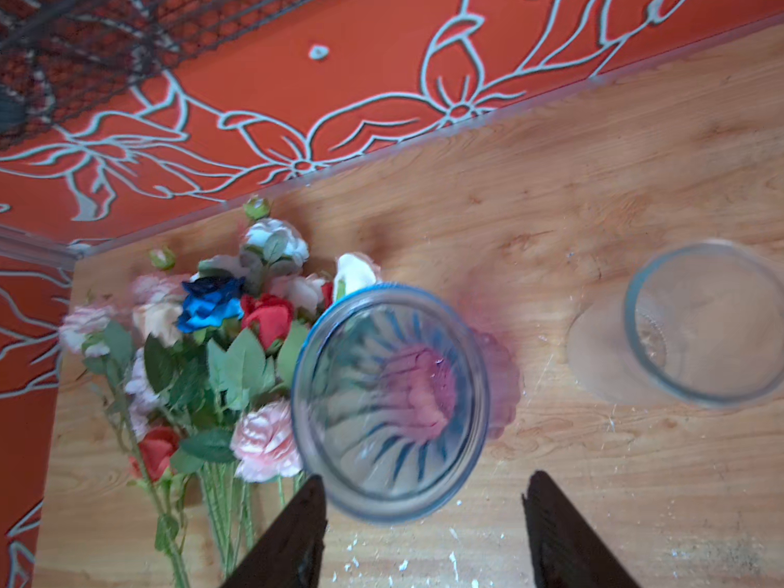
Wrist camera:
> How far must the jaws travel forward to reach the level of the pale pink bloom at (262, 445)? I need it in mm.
about 160 millimeters
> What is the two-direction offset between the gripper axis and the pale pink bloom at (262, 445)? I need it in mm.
left 146 millimeters, then down 169 millimeters
